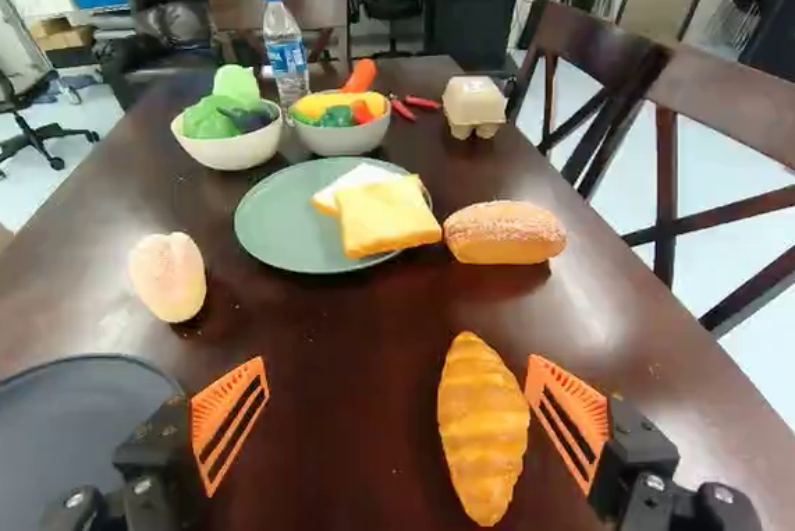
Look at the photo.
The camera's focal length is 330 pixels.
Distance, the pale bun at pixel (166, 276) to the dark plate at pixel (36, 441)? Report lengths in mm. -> 161
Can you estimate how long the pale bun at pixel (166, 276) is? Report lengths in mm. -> 92
